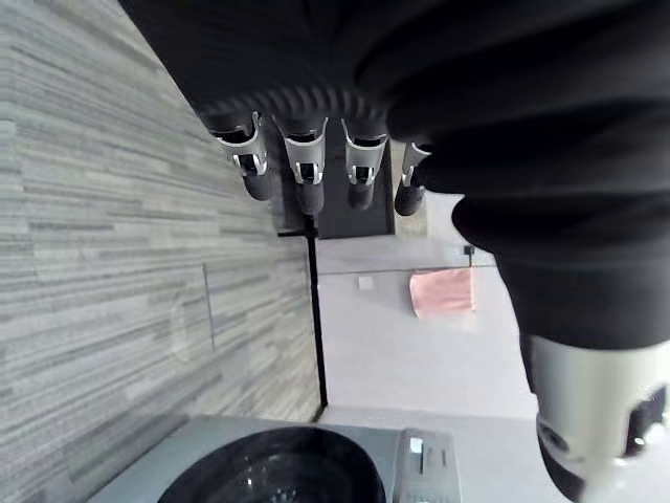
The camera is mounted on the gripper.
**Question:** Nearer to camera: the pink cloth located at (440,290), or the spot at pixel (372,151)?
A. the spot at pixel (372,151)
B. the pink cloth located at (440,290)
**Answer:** A

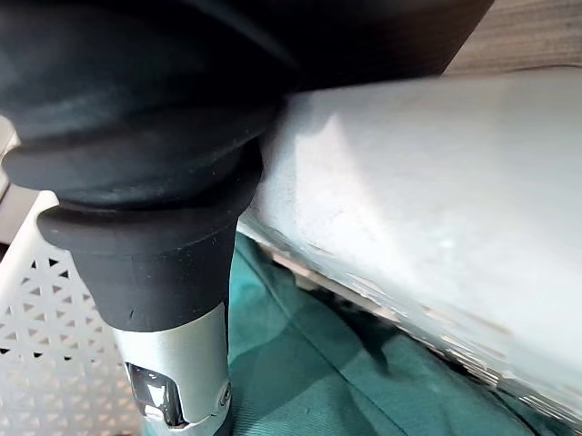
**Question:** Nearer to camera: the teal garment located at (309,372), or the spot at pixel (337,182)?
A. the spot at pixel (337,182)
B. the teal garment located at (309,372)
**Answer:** A

